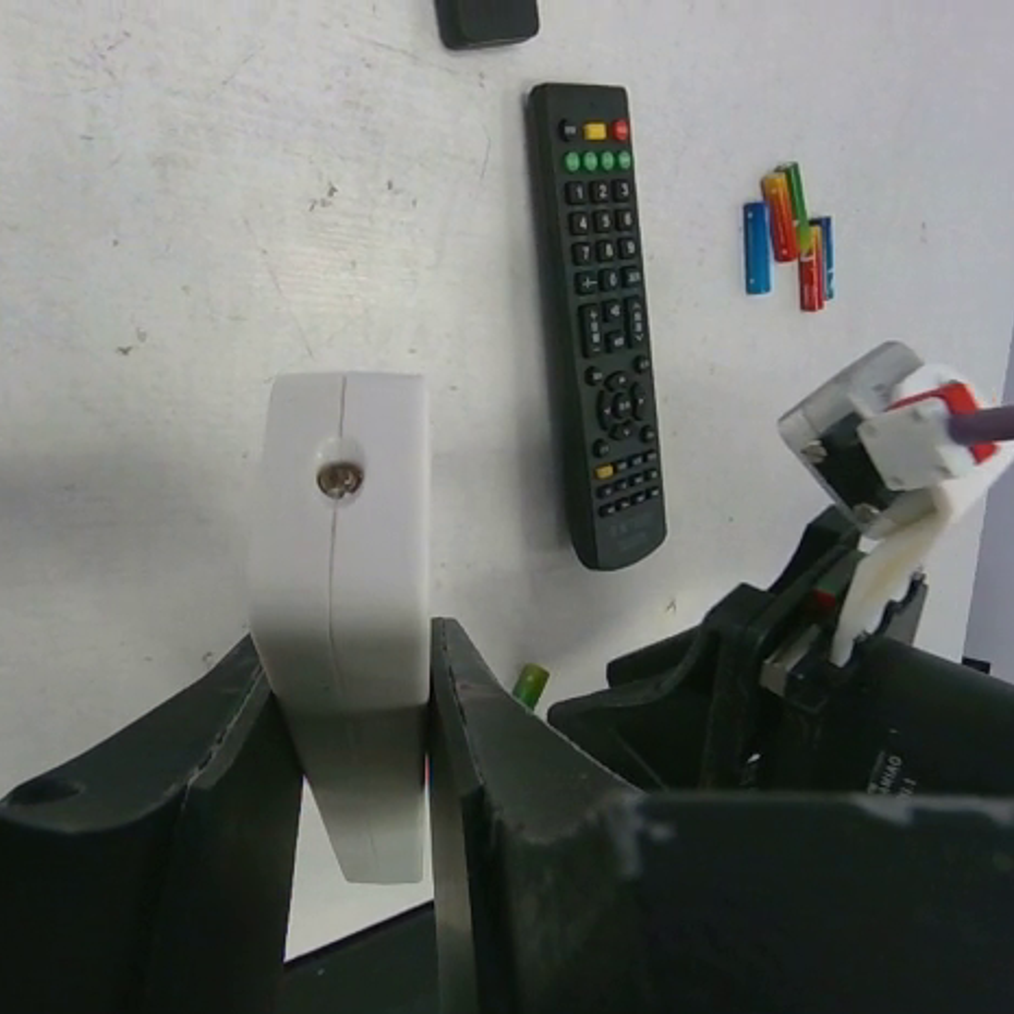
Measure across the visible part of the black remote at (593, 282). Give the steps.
True size: about 18.2 cm
Opposite edges: (575, 86), (619, 565)
Size in the image = sqrt((619 - 575)^2 + (565 - 86)^2) = 481 px
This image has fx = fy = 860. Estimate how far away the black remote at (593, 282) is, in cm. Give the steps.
Depth = focal length * true size / size in the image = 860 * 18.2 / 481 = 32.5 cm
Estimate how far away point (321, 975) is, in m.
0.320
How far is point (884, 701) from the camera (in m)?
0.235
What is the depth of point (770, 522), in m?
0.470
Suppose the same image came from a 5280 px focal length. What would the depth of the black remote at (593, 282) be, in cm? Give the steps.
Depth = focal length * true size / size in the image = 5280 * 18.2 / 481 = 199.8 cm
